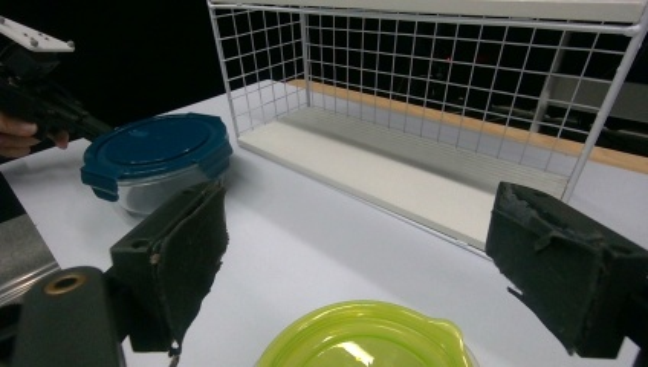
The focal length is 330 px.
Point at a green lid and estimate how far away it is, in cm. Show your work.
Pixel: (367, 337)
Opposite edges: (280, 333), (460, 333)
Apparent span = 460 - 280 = 180 px
Real span ≈ 8.6 cm
Depth = focal length * real span / apparent span = 330 * 8.6 / 180 = 15.8 cm
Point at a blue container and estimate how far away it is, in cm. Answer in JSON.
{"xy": [156, 150], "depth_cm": 34.7}
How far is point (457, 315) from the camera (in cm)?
24.6
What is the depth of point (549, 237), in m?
0.071
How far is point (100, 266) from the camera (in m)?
0.302
